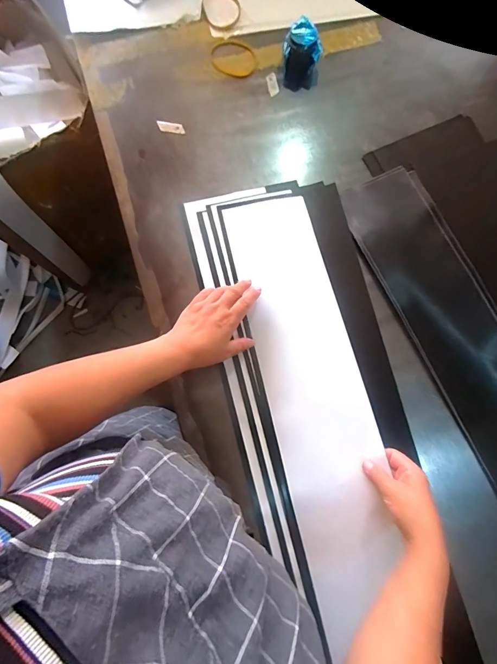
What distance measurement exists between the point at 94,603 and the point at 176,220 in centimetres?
51.2

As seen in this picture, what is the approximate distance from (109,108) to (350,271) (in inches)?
20.18

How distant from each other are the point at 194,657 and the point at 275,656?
0.069 m

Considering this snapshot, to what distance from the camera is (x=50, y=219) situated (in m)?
1.053

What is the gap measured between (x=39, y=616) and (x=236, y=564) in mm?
126

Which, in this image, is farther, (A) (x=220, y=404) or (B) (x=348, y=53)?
(B) (x=348, y=53)

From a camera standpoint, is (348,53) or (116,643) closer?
(116,643)

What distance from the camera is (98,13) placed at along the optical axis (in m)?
0.616

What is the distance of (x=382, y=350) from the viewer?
0.531 m

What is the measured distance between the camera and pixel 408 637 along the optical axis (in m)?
0.319

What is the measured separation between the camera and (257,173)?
22.66 inches

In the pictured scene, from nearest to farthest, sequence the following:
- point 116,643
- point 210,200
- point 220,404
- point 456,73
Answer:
point 116,643
point 220,404
point 210,200
point 456,73

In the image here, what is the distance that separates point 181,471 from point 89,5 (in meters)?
0.833

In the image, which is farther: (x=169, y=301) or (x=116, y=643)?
(x=169, y=301)

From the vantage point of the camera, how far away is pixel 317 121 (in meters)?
0.602

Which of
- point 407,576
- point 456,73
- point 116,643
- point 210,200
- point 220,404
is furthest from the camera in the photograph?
point 456,73

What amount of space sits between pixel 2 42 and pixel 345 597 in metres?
1.637

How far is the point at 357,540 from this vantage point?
0.461 meters

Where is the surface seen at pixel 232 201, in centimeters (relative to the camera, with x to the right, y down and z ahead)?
(-2.7, -22.0, 56.3)

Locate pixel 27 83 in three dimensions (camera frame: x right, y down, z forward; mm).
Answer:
(-642, -719, 969)

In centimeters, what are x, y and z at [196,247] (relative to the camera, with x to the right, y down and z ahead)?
(-8.6, -13.8, 54.8)

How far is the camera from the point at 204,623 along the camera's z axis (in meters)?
0.192

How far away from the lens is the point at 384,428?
1.725 ft
